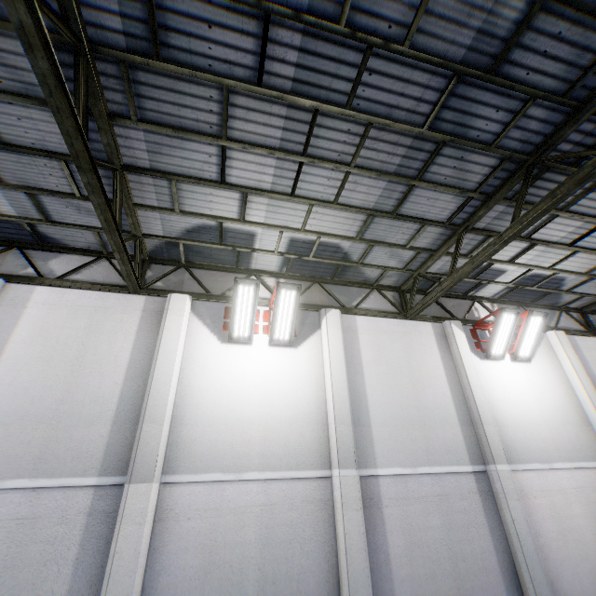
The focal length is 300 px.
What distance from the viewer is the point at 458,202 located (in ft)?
21.8

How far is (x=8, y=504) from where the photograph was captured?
5.00 metres

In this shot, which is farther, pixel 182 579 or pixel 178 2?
pixel 182 579

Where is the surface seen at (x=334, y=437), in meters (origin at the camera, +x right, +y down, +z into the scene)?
(0.82, 3.09, 6.61)

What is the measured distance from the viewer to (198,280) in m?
7.95

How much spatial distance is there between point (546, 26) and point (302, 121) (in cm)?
349

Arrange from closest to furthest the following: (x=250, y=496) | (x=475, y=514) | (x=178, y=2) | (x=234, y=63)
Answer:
(x=178, y=2), (x=234, y=63), (x=250, y=496), (x=475, y=514)

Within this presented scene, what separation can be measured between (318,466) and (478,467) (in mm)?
4092

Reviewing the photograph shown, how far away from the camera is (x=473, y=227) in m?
7.34

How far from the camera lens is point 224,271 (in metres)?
8.34

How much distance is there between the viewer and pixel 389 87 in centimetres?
460

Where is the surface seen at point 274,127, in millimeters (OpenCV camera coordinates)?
(-405, -2914, 5082)

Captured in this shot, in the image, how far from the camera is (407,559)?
5.98m

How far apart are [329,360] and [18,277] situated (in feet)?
24.8

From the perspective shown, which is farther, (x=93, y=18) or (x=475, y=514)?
(x=475, y=514)

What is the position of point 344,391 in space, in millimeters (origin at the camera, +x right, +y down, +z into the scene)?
(1108, 2250, 7164)

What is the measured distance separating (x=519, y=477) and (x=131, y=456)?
8924 mm

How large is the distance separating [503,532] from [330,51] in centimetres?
996

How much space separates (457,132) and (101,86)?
5.83m

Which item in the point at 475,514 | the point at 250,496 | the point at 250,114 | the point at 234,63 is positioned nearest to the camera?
the point at 234,63

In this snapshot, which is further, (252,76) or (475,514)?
(475,514)

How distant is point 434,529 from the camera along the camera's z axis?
20.9ft

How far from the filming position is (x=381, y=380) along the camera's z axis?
25.6 ft
